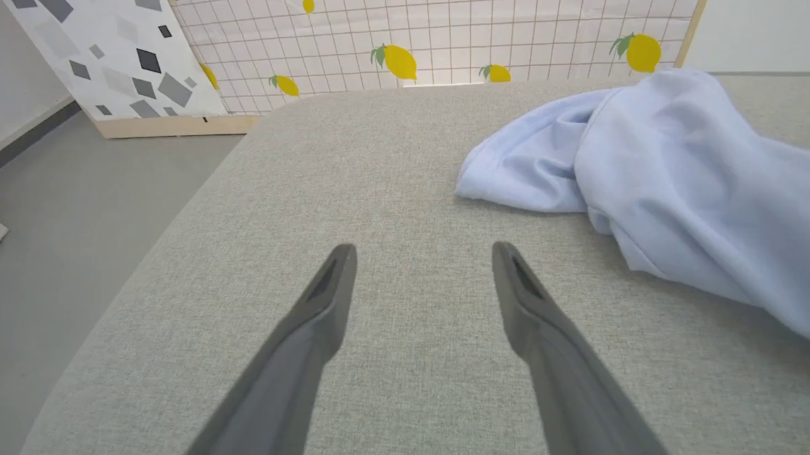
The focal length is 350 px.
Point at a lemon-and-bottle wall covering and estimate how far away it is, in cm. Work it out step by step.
Location: (290, 42)
Edges: (193, 50), (679, 50)
Size in the image = 679 - 193 = 486 px
Actual size: about 124.1 cm
Depth = focal length * actual size / size in the image = 350 * 124.1 / 486 = 89.4 cm
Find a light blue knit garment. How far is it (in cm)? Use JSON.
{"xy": [728, 207], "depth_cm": 17.5}
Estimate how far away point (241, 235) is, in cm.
28.4
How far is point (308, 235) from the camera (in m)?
0.268
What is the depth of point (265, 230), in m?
0.282
